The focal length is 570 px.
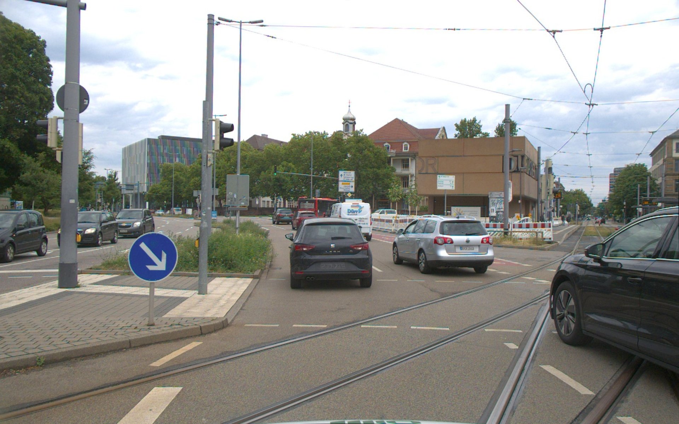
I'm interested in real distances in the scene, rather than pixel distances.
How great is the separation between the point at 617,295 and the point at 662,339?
76 cm

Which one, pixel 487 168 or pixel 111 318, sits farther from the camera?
pixel 487 168

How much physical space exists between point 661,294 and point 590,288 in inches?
46.5

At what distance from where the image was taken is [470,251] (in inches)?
560

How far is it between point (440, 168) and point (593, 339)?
44174 mm

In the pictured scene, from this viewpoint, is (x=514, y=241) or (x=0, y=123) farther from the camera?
(x=0, y=123)

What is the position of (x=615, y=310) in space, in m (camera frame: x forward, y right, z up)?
(5.86, 2.77, -1.00)

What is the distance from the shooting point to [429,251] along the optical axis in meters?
14.7

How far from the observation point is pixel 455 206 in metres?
53.0

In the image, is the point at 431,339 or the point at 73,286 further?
the point at 73,286

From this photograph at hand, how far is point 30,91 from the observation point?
47835mm

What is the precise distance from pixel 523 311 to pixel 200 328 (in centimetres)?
540

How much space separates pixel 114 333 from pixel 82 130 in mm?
6094

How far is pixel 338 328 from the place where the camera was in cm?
783

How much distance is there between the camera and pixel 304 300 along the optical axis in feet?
34.7

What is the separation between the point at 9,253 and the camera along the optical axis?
55.2 feet

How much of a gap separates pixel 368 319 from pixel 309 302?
1.99 metres

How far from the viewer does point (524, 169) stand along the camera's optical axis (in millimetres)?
47949

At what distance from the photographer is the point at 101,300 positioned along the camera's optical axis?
392 inches

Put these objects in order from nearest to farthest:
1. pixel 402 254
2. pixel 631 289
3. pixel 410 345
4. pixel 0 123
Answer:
1. pixel 631 289
2. pixel 410 345
3. pixel 402 254
4. pixel 0 123

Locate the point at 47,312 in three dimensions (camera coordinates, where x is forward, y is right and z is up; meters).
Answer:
(8.68, -4.53, -1.50)

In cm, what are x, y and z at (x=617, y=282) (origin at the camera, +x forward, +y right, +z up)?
(576, 275, -71)

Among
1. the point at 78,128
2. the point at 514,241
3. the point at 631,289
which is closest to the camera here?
the point at 631,289
